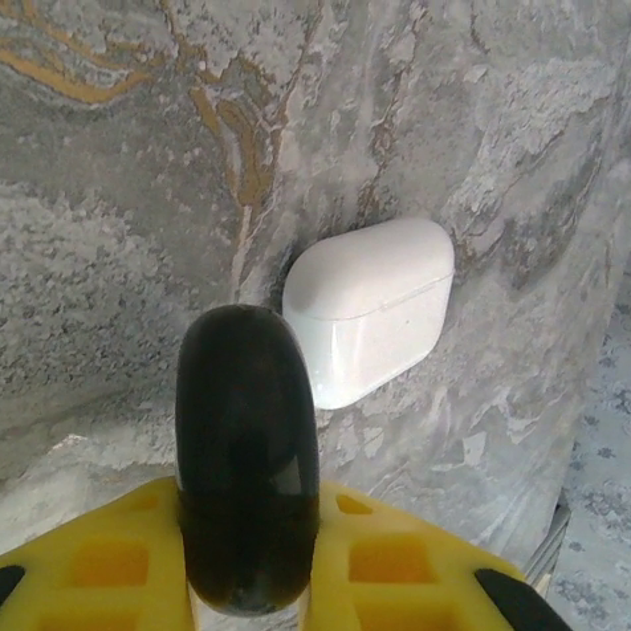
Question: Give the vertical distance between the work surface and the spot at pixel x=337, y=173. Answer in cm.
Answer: Around 0.0 centimetres

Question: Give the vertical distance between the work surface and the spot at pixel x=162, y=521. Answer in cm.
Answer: Around 3.7 centimetres

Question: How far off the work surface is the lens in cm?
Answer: Around 8.5 centimetres

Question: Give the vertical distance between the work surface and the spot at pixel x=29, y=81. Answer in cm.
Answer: Around 0.0 centimetres

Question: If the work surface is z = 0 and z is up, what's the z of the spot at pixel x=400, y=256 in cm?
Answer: Around 2.0 centimetres

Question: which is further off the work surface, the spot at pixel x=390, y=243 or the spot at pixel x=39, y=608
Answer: The spot at pixel x=39, y=608

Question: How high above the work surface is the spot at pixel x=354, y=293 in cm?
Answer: Around 2.0 centimetres

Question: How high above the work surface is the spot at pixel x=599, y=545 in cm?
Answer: Around 3.1 centimetres

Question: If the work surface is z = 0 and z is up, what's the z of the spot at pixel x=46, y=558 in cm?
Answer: Around 3.3 centimetres

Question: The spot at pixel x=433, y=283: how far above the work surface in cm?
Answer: Around 2.1 centimetres

